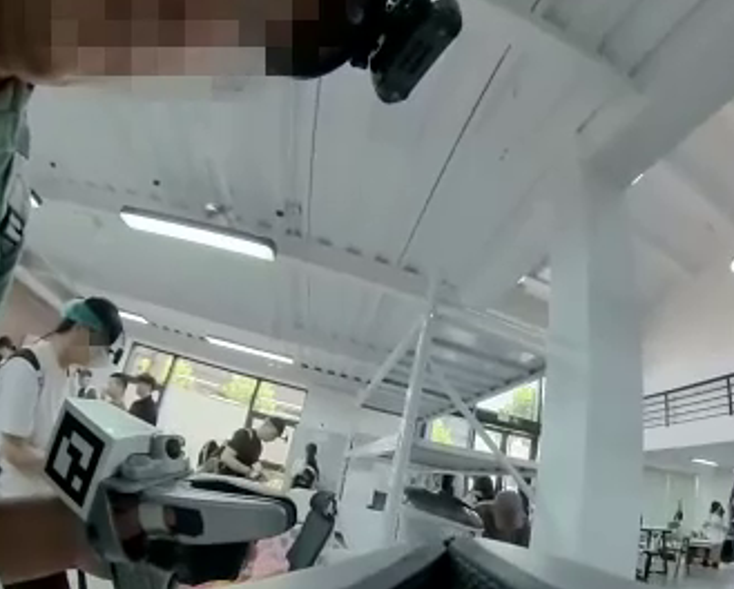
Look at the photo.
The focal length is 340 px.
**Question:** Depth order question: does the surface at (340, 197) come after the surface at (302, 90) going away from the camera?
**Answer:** yes

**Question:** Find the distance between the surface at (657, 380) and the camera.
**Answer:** Looks like 5.31 meters.

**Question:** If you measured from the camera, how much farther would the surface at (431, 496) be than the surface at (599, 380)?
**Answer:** About 0.43 meters further away.

